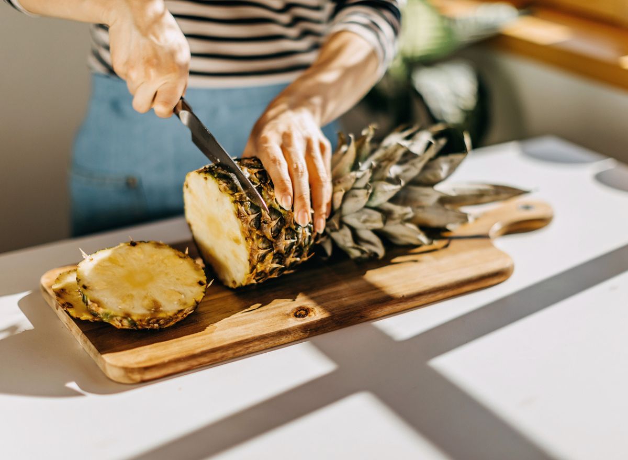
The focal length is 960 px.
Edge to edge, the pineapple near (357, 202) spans 0.107 metres.
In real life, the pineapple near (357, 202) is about 0.292 metres long.
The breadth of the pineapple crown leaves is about 0.117 metres.
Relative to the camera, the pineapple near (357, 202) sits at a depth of 0.840 metres.
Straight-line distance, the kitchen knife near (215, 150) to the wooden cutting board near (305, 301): 0.148 metres.
